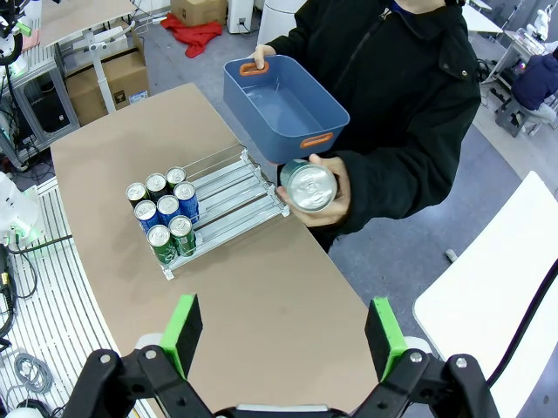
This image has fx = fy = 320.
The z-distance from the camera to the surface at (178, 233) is 667 millimeters.
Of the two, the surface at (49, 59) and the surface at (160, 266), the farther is the surface at (49, 59).
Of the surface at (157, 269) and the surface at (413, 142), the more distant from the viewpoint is the surface at (157, 269).
